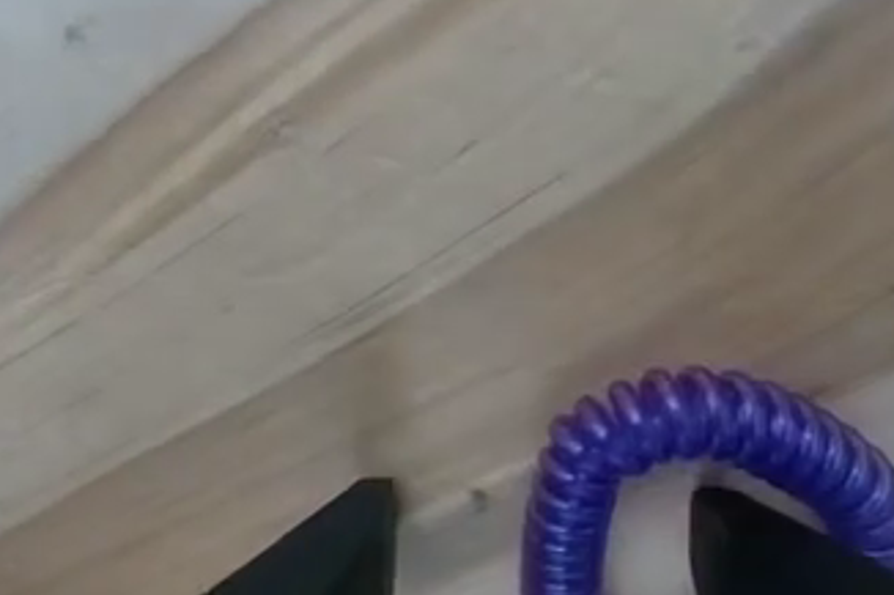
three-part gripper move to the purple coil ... 1.5cm to the right, 2.3cm up and 2.0cm back
